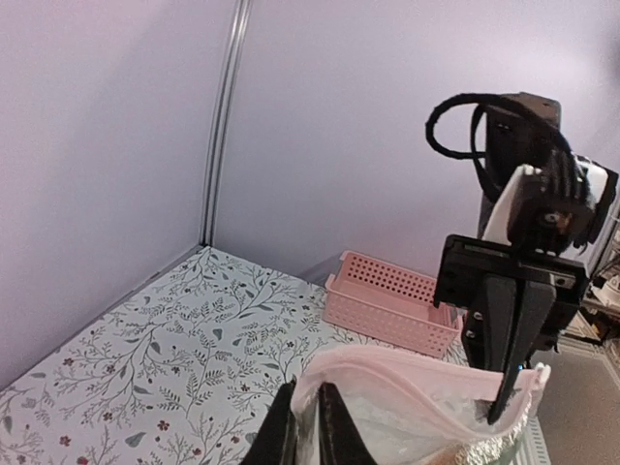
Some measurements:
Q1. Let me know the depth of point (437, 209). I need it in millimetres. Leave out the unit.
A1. 733

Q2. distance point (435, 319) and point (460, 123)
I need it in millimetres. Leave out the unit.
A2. 456

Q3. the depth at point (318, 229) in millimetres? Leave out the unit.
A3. 821

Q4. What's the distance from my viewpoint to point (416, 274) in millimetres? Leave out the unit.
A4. 776

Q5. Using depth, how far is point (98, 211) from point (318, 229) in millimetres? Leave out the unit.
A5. 510

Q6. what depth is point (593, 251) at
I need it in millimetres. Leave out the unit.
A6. 619

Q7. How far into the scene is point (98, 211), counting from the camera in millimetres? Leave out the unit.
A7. 482

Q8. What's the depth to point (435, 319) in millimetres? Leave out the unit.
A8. 727

